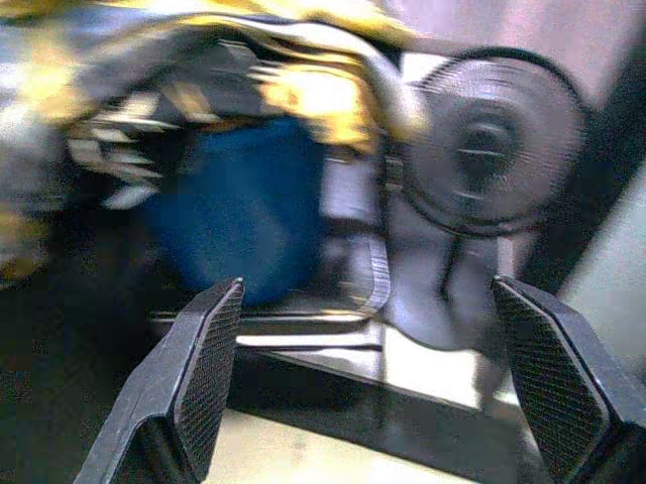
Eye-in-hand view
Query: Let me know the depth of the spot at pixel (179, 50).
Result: Depth: 35.4 centimetres.
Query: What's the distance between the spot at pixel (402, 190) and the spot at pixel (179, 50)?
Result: I get 48.8 centimetres.
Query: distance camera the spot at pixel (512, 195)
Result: Estimated at 74.3 centimetres.
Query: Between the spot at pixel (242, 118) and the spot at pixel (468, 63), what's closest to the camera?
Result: The spot at pixel (242, 118) sits closer.
